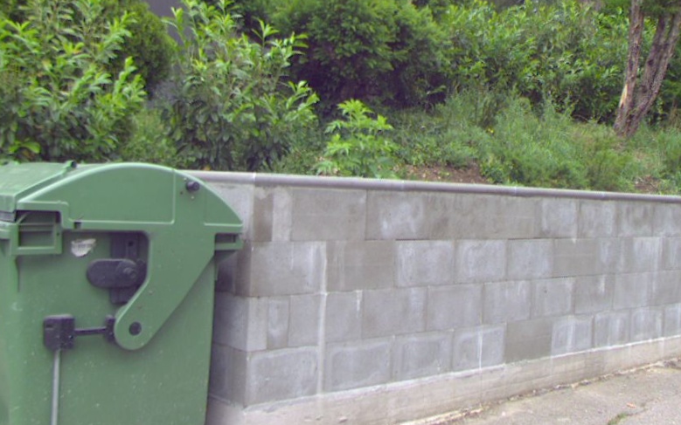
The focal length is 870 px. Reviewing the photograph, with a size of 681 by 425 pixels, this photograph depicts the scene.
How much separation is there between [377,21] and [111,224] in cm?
394

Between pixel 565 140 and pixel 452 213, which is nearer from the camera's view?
pixel 452 213

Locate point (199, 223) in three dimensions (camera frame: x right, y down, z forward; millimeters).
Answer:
(-604, 46, 3691)

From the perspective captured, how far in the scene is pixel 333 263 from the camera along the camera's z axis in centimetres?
436

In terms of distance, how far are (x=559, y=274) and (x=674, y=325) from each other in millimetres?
1662

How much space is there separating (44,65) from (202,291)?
67.2 inches

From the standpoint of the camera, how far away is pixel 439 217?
490cm

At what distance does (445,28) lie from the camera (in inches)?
356

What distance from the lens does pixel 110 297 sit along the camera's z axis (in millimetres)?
3548

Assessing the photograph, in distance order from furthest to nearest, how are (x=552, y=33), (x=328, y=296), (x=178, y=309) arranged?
1. (x=552, y=33)
2. (x=328, y=296)
3. (x=178, y=309)

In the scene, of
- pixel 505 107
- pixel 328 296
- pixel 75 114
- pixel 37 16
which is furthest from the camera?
pixel 505 107

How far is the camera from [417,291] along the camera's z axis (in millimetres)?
4805

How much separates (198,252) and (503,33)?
27.0 ft

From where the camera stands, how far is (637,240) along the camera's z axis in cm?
638

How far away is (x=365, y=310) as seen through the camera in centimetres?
454

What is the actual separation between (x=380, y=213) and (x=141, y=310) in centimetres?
151

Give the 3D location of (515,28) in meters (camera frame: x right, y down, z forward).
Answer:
(2.24, -2.28, 11.21)

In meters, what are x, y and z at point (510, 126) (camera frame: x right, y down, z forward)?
(1.76, -0.87, 9.05)

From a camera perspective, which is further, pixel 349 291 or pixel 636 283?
pixel 636 283

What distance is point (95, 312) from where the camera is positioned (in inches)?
138

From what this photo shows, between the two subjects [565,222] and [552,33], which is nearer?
[565,222]

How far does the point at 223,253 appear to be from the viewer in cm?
392

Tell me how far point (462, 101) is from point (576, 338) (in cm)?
352
